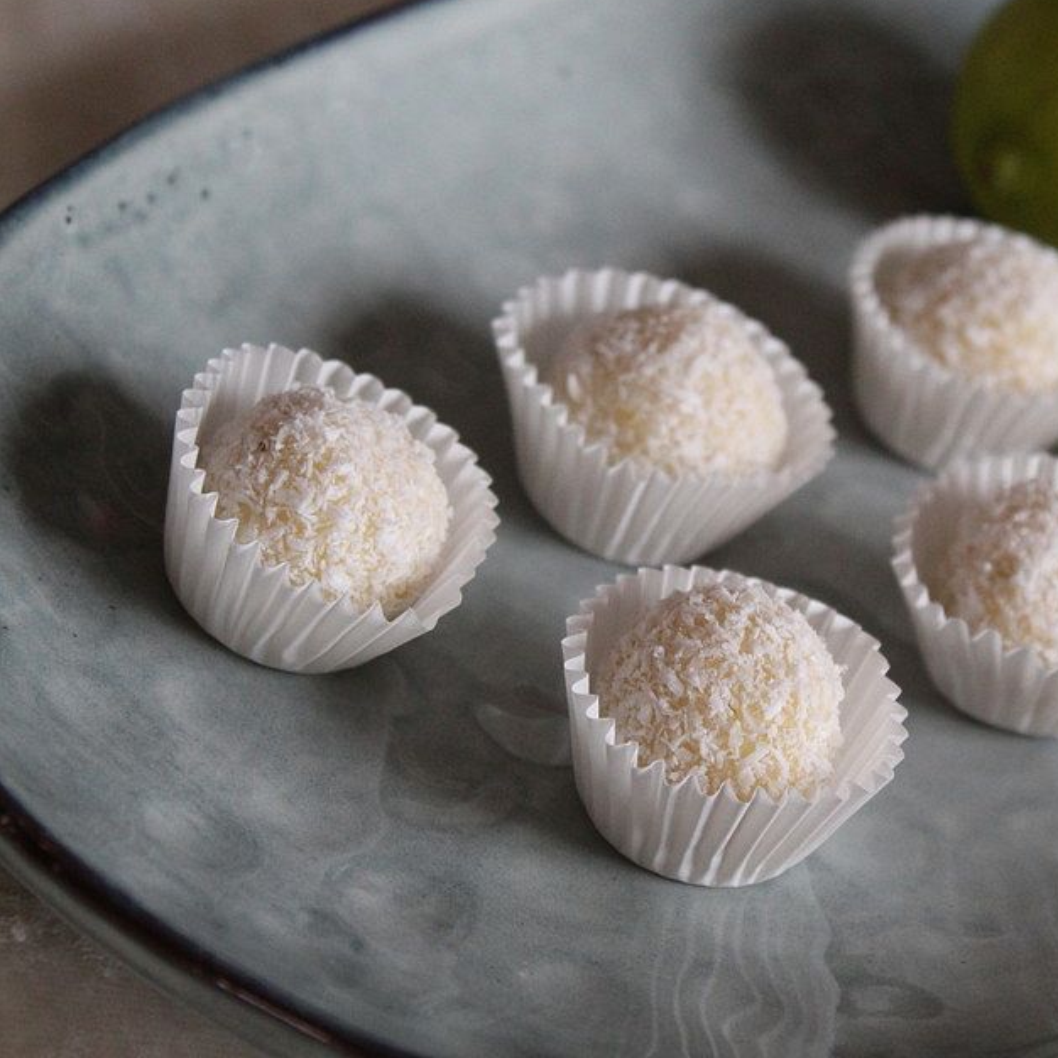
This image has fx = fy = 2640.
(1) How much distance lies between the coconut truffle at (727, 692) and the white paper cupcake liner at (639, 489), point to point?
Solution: 1.7 in.
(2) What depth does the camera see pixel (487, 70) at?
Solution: 15.0 in.
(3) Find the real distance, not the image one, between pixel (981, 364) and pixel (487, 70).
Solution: 3.3 in.
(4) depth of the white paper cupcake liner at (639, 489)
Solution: 13.1 in.
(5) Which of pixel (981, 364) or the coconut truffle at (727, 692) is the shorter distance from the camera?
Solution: The coconut truffle at (727, 692).
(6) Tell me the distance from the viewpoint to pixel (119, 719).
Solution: 11.4 in.
